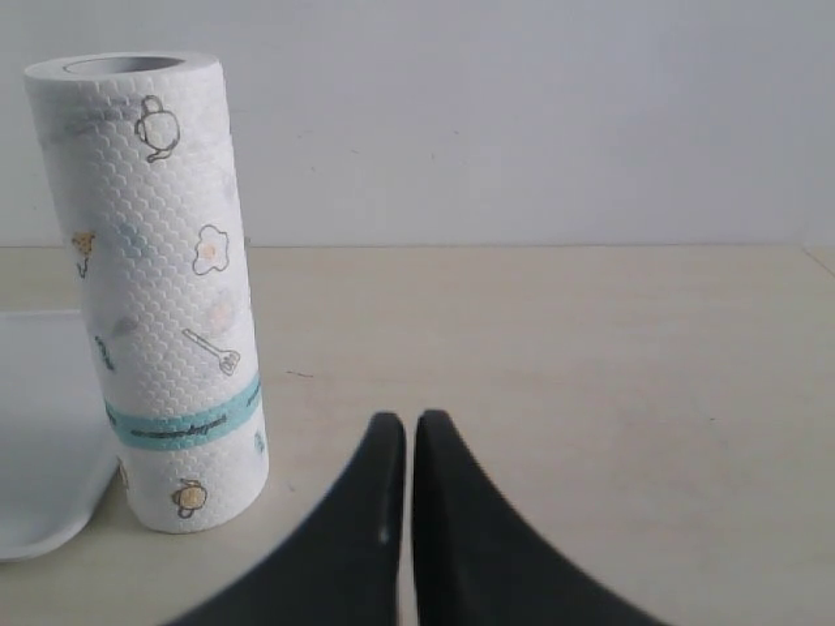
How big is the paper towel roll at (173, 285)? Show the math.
True size ≈ 25.3 cm
Edge pixels: (118, 55), (229, 518)
Apparent size = √((229 - 118)² + (518 - 55)²) = 476 px
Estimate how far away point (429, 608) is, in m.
0.09
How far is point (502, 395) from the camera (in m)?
0.47
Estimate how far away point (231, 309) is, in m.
0.33
